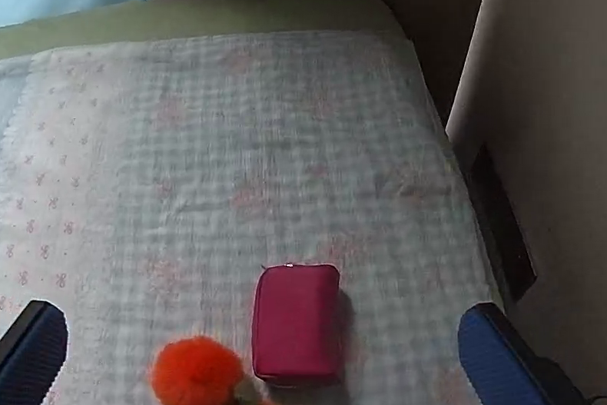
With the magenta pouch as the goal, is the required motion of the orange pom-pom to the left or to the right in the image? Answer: Right.
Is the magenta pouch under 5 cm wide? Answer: No.
